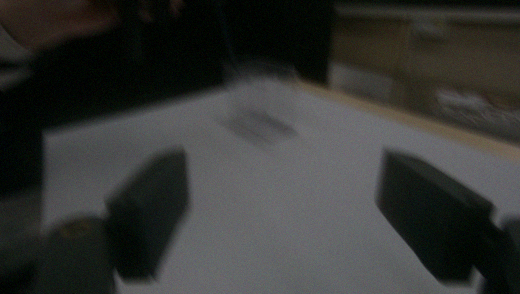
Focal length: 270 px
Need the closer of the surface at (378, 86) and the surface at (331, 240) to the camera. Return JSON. {"result": "surface at (331, 240)"}
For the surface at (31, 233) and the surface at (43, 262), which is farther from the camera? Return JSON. {"result": "surface at (31, 233)"}
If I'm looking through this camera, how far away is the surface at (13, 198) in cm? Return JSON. {"result_cm": 144.5}
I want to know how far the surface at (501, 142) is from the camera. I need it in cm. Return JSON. {"result_cm": 40.0}
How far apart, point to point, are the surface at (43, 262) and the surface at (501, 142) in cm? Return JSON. {"result_cm": 54.0}
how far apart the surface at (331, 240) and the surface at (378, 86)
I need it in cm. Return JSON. {"result_cm": 236.0}
